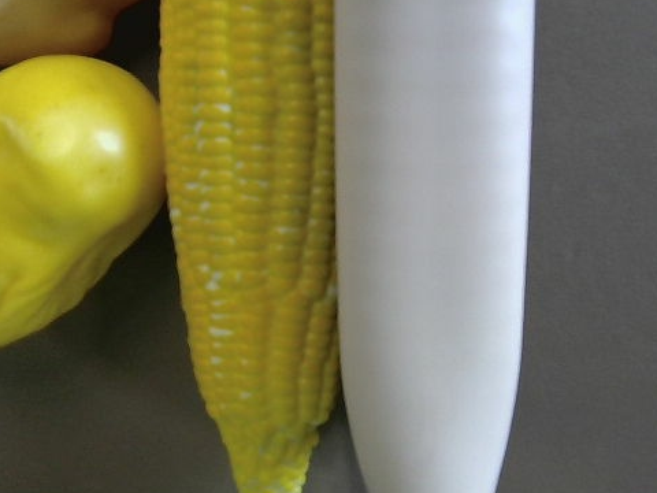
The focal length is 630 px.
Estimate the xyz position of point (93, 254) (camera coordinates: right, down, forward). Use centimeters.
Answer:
(-5.9, 0.2, 16.3)

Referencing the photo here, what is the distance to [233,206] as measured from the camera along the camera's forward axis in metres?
0.133

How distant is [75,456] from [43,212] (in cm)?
10.6

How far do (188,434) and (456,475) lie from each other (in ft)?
0.399

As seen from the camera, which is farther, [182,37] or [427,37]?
[182,37]

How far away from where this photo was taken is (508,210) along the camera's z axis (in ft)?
0.342

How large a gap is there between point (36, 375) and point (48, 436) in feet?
0.068

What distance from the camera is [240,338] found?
0.457 feet

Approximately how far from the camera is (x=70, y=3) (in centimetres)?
16.5

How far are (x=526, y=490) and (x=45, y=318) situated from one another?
0.470 feet

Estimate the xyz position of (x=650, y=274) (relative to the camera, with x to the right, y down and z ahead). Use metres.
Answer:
(0.089, 0.008, 0.170)

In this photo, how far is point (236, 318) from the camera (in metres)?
0.138

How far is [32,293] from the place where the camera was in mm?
158

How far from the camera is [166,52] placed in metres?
0.137

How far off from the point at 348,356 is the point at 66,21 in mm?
118

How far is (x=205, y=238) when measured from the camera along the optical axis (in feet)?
0.449

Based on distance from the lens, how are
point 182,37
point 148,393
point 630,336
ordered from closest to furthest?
point 182,37 → point 630,336 → point 148,393

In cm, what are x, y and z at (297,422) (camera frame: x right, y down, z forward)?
(-0.7, 4.1, 14.7)

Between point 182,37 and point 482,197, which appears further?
point 182,37

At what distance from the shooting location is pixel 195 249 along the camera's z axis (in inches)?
5.48

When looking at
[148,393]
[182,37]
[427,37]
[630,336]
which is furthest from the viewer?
[148,393]

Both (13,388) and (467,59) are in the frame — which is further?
(13,388)
